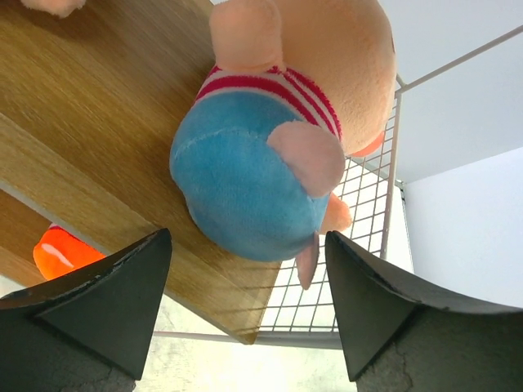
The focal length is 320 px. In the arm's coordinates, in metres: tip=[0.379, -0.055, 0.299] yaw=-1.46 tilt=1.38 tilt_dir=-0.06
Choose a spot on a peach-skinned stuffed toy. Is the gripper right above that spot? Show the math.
Peach-skinned stuffed toy: at (295, 98)
Going straight down, the gripper lands at: (249, 236)
Error right in the picture: about -0.019 m (measured parallel to the ground, though from here the point appears right of the landing spot)
Error up in the picture: about 0.038 m
Picture right, in the arm's axes = (cos(yaw), sin(yaw)) = (cos(-1.46), sin(-1.46)) = (0.111, -0.994)
Picture up, in the arm's axes = (-sin(yaw), cos(yaw)) = (0.994, 0.111)
Move = error right * picture right + error up * picture up = -0.019 * (0.111, -0.994) + 0.038 * (0.994, 0.111) = (0.036, 0.023) m
Goal = tip + move = (0.379, -0.055) + (0.036, 0.023) = (0.415, -0.032) m
Distance to move = sqrt(0.036^2 + 0.023^2) = 0.043 m
Lined up (within 0.02 m)? 0.043 >= 0.02, so no
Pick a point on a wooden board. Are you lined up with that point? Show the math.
Wooden board: at (99, 89)
Going straight down, the gripper lands at: (249, 236)
Error right in the picture: about -0.072 m
Error up in the picture: about 0.065 m
Picture right, in the arm's axes = (cos(yaw), sin(yaw)) = (cos(-1.46), sin(-1.46)) = (0.111, -0.994)
Picture up, in the arm's axes = (-sin(yaw), cos(yaw)) = (0.994, 0.111)
Move = error right * picture right + error up * picture up = -0.072 * (0.111, -0.994) + 0.065 * (0.994, 0.111) = (0.057, 0.079) m
Goal = tip + move = (0.379, -0.055) + (0.057, 0.079) = (0.436, 0.024) m
Distance to move = sqrt(0.057^2 + 0.079^2) = 0.097 m
Lined up (within 0.02 m)? 0.097 >= 0.02, so no
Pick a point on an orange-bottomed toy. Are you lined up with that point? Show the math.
Orange-bottomed toy: at (60, 253)
Going straight down, the gripper lands at: (249, 236)
Error right in the picture: about -0.046 m
Error up in the picture: about 0.022 m (measured parallel to the ground, though from here the point appears below the landing spot)
Picture right, in the arm's axes = (cos(yaw), sin(yaw)) = (cos(-1.46), sin(-1.46)) = (0.111, -0.994)
Picture up, in the arm's axes = (-sin(yaw), cos(yaw)) = (0.994, 0.111)
Move = error right * picture right + error up * picture up = -0.046 * (0.111, -0.994) + 0.022 * (0.994, 0.111) = (0.017, 0.048) m
Goal = tip + move = (0.379, -0.055) + (0.017, 0.048) = (0.396, -0.007) m
Distance to move = sqrt(0.017^2 + 0.048^2) = 0.051 m
Lined up (within 0.02 m)? 0.051 >= 0.02, so no
